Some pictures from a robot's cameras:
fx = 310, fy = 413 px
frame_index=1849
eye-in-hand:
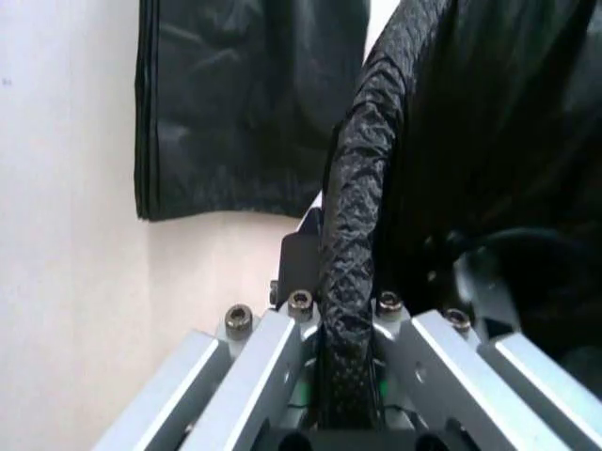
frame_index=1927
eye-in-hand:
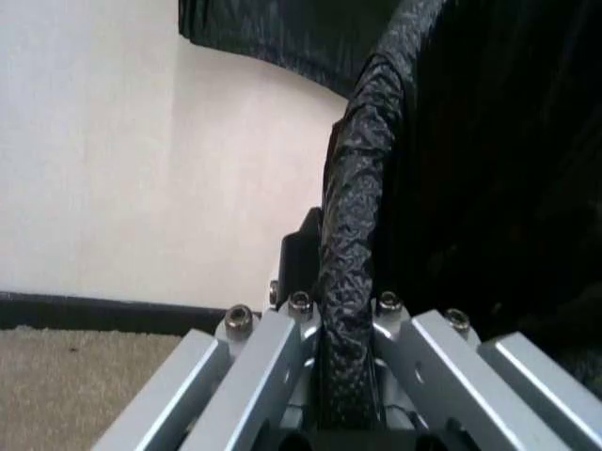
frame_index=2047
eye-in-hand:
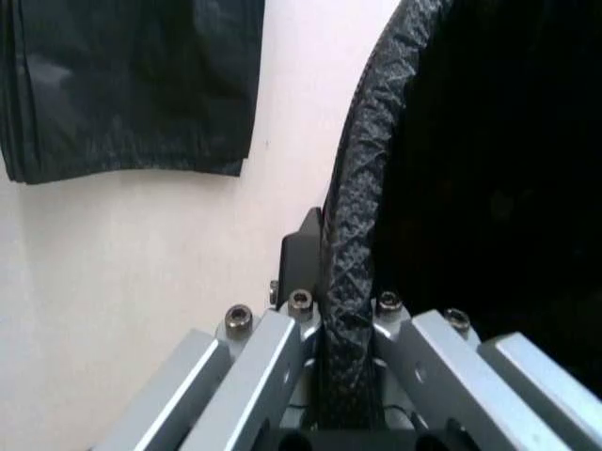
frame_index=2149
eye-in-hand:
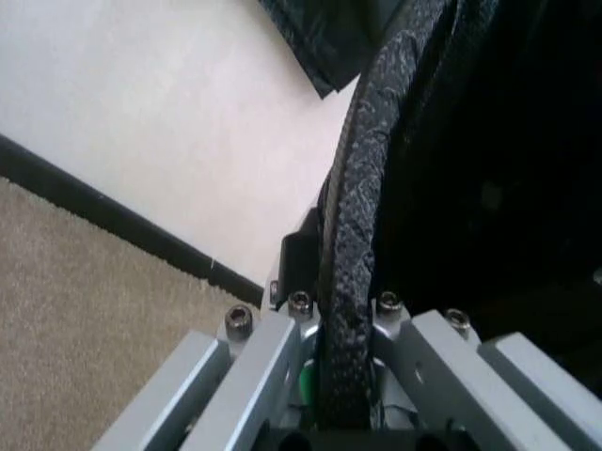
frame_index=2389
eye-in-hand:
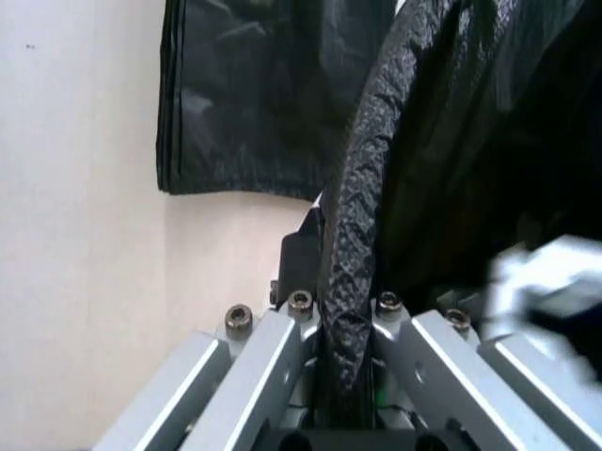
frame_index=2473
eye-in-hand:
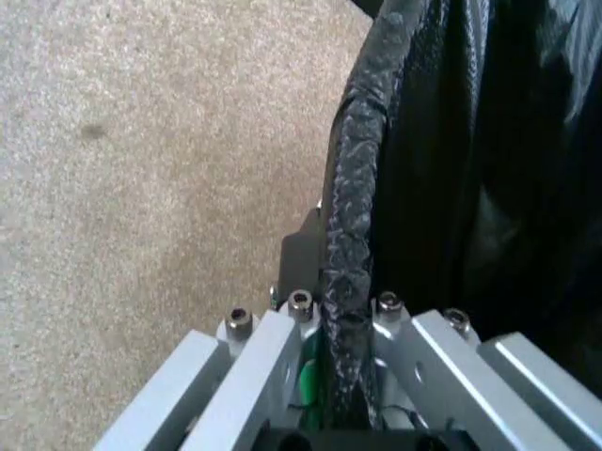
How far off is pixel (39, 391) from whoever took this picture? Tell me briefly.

The camera is 232 mm from pixel (39, 391).

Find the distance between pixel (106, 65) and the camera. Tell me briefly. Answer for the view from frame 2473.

305 mm or so.

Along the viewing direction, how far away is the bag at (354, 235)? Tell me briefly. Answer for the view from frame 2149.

Maybe 93 mm.

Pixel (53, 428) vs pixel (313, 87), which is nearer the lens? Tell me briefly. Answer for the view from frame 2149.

That's pixel (53, 428).

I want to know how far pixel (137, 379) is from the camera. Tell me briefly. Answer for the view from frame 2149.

It's 479 mm away.

